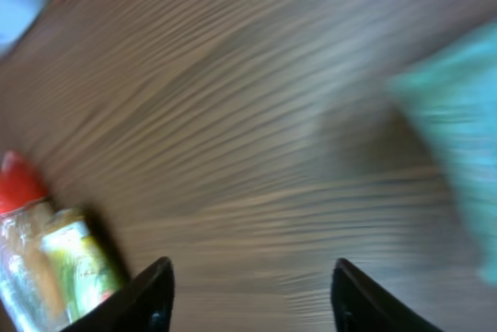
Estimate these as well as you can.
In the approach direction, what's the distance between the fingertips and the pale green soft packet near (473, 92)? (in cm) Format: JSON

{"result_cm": 9.8}

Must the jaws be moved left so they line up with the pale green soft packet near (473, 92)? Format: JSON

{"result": false}

